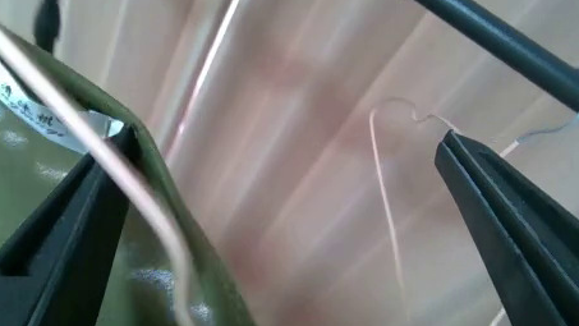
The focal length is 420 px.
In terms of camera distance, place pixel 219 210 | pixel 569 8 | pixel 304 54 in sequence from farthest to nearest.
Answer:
pixel 219 210, pixel 304 54, pixel 569 8

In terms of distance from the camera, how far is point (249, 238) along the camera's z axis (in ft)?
2.83

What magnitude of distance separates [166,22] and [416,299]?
0.66 metres

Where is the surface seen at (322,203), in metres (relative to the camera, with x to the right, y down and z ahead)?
(0.059, 0.074, 0.744)

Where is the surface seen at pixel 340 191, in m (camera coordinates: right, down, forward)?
(0.087, 0.049, 0.718)

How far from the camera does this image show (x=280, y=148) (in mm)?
735

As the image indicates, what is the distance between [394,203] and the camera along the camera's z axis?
0.68 meters

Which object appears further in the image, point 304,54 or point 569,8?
point 304,54

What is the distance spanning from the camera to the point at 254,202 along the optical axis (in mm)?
816

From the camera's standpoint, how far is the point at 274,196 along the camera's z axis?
2.580ft

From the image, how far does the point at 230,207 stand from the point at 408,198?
364 mm

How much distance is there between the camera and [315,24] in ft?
2.01

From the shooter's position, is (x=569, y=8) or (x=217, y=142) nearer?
(x=569, y=8)

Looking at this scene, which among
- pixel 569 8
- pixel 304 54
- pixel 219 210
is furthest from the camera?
pixel 219 210

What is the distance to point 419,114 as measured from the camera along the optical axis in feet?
1.98

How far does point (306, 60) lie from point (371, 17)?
119 mm

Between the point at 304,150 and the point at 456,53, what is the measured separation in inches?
11.00

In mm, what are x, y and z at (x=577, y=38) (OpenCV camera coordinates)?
(316, -136, 473)

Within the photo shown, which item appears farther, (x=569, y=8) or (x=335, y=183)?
(x=335, y=183)

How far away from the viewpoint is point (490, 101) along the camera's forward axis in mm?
549

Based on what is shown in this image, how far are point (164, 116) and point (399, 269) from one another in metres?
0.53

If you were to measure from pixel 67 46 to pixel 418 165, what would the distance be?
0.79 m

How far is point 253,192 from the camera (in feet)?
2.65
